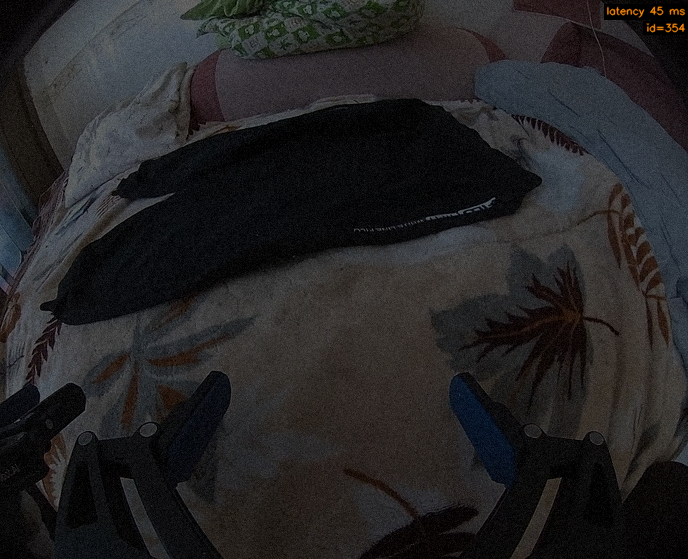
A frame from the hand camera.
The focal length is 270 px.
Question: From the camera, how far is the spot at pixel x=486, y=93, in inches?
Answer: 13.9 in.

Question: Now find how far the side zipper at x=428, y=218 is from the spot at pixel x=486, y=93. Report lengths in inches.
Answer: 18.0 in.

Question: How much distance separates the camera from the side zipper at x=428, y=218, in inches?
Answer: 7.1 in.

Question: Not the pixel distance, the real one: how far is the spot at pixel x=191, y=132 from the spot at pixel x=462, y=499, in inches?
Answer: 27.1 in.

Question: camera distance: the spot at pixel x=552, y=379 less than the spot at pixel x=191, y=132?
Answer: Yes.

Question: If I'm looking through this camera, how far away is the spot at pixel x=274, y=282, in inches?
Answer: 6.3 in.

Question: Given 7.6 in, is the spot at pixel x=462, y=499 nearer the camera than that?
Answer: Yes.

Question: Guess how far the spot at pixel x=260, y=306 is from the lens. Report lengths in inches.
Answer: 6.0 in.

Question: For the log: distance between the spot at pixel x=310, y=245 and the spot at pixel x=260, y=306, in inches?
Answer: 1.9 in.

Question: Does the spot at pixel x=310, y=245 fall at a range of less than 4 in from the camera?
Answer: No.

